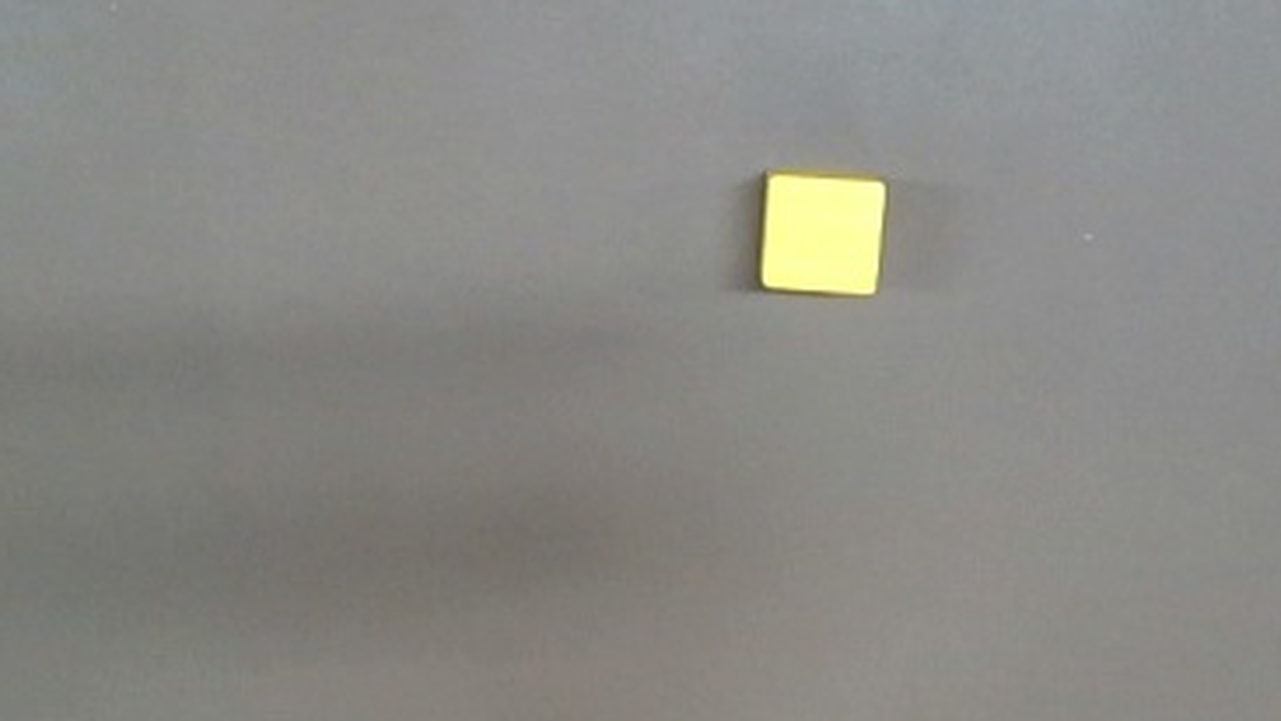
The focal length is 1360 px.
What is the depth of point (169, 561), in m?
0.669
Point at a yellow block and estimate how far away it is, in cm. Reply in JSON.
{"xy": [824, 218], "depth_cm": 58.9}
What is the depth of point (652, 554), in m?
0.666
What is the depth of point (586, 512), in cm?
66.2
